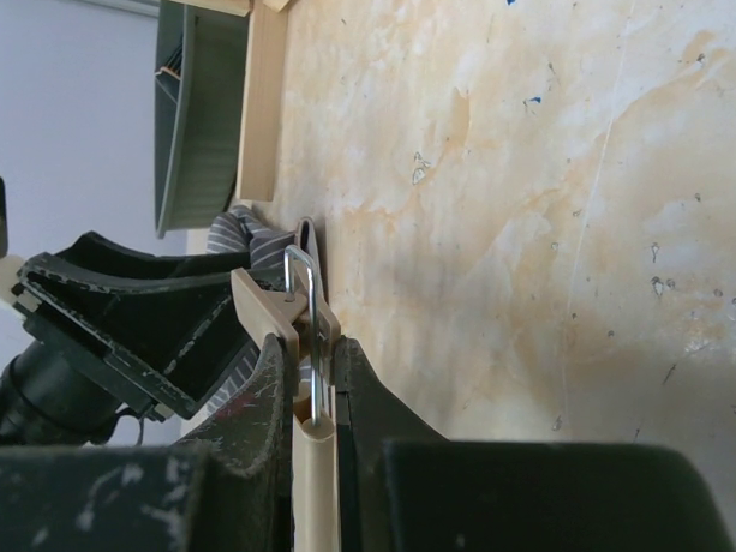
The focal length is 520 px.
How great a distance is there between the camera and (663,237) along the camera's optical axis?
108 millimetres

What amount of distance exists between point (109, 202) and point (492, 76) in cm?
75.5

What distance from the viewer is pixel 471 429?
0.160 m

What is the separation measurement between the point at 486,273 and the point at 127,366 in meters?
0.168

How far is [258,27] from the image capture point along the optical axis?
0.343m

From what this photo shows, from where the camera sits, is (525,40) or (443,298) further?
(443,298)

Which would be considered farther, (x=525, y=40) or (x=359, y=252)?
(x=359, y=252)

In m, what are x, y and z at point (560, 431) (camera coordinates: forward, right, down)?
(0.130, 0.047, 0.038)

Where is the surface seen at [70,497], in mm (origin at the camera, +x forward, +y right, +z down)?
(31, -18, 14)

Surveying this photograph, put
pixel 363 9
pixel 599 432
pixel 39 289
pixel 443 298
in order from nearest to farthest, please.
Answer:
pixel 599 432
pixel 443 298
pixel 39 289
pixel 363 9

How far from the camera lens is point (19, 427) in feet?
0.786

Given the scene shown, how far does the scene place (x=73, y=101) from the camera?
75.6 centimetres

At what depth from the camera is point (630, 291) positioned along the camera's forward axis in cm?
11.4

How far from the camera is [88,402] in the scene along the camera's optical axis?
0.248 m

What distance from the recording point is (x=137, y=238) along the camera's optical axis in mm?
788

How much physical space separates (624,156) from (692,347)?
0.043 meters

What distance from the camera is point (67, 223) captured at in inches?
29.33

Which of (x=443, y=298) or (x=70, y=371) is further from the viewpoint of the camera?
(x=70, y=371)

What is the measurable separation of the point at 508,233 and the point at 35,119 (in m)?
0.817

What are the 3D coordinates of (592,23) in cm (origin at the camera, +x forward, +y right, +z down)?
(12.6, 5.3, -6.0)

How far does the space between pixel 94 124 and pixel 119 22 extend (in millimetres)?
172

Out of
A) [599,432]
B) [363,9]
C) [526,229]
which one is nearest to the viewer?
[599,432]

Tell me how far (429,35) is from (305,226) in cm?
13.2
